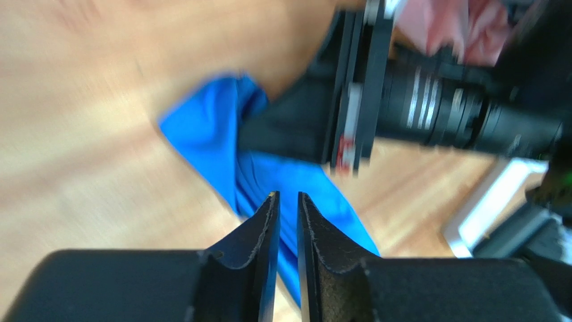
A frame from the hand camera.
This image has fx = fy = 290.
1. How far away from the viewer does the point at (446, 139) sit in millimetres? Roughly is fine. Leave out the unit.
172
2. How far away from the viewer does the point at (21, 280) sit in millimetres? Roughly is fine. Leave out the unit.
181
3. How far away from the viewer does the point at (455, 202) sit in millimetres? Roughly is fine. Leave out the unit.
345
